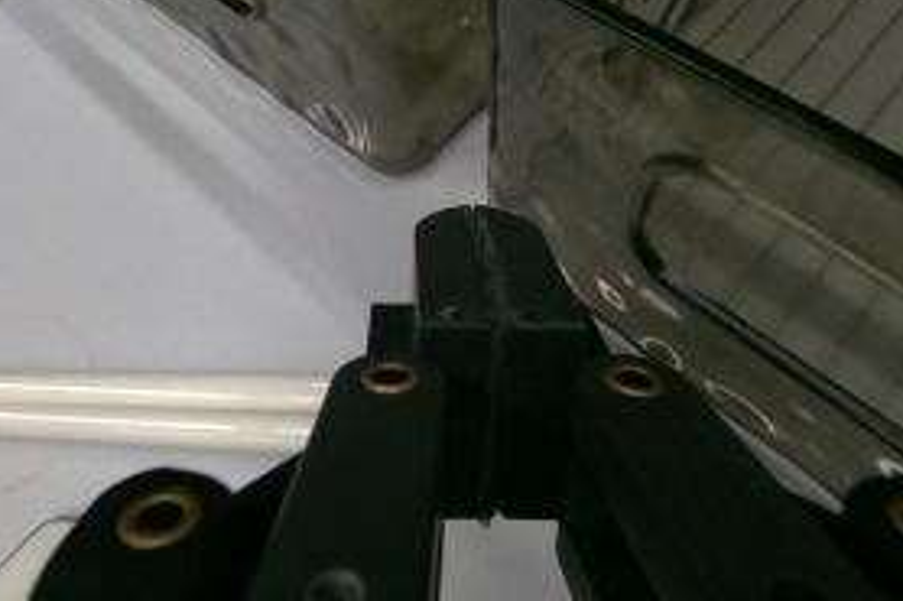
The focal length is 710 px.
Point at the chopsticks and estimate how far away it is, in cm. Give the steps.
Location: (8, 407)
Edges: (18, 438), (19, 376)
Apparent span = sqrt((19 - 18)^2 + (438 - 376)^2) = 62 px
Real span ≈ 1.3 cm
Distance = focal length * real span / apparent span = 710 * 1.3 / 62 = 14.9 cm
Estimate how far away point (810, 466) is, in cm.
12.0
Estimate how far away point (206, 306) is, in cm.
15.4
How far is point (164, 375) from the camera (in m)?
0.147
